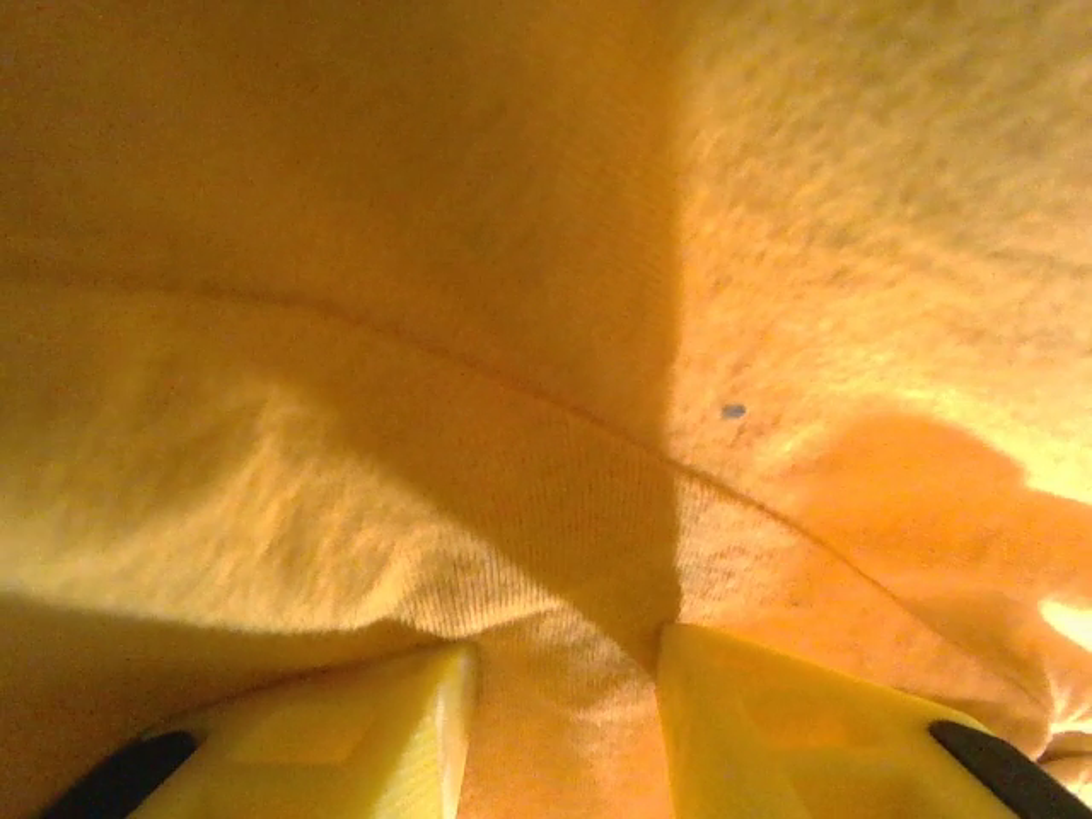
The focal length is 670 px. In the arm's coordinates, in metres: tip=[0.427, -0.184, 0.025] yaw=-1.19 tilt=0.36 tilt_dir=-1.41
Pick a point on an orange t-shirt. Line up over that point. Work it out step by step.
Orange t-shirt: at (427, 256)
Spot straight below the gripper: (558, 658)
Offset right in the picture ≈ -0.011 m
Offset up in the picture ≈ 0.058 m
Picture right, in the arm's axes = (cos(yaw), sin(yaw)) = (cos(-1.19), sin(-1.19)) = (0.372, -0.928)
Picture up, in the arm's axes = (-sin(yaw), cos(yaw)) = (0.928, 0.372)
Move = offset right × picture right + offset up × picture up = -0.011 × (0.372, -0.928) + 0.058 × (0.928, 0.372) = (0.050, 0.032) m
New position = tip + move = (0.427, -0.184) + (0.050, 0.032) = (0.477, -0.152) m
Length of the move = √(0.050² + 0.032²) = 0.059 m
Lined up already (within 0.02 m)? 0.059 ≥ 0.02, so no
